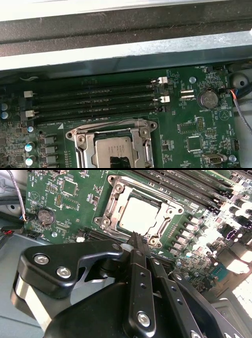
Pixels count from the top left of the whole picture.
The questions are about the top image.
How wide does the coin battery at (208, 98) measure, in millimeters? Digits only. 22
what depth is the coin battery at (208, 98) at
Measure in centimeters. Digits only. 22
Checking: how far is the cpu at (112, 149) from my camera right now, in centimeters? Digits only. 21
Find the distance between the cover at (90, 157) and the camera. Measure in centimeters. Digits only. 21
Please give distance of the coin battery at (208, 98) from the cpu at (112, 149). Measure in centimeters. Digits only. 12
